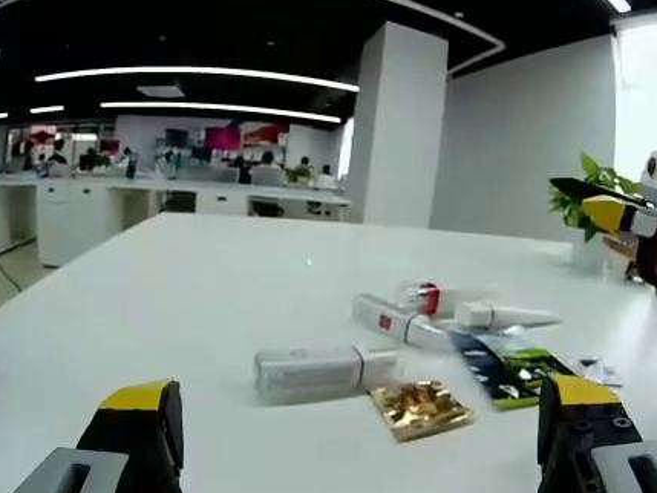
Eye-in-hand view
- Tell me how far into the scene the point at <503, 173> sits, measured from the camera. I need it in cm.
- 280.5 cm
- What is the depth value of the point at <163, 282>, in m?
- 0.407 m
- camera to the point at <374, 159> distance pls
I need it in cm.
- 284.8 cm
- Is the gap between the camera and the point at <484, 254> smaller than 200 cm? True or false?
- True
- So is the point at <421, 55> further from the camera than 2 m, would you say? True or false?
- True
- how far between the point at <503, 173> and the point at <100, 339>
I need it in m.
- 3.307 m
